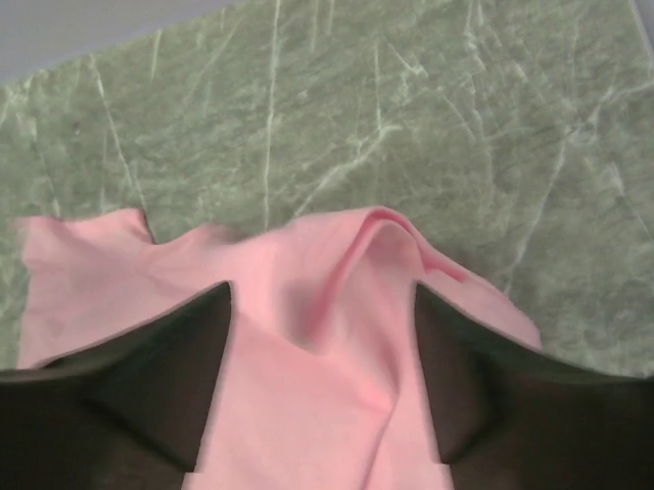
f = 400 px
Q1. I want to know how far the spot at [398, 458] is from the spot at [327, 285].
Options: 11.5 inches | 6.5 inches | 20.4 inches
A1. 6.5 inches

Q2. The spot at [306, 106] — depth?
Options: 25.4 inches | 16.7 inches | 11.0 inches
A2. 16.7 inches

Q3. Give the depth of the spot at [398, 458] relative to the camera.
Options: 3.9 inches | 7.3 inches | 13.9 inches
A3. 13.9 inches

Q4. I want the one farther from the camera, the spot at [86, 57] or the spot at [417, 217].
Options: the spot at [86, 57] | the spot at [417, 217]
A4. the spot at [86, 57]

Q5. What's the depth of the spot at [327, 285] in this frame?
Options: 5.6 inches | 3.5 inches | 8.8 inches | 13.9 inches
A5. 13.9 inches

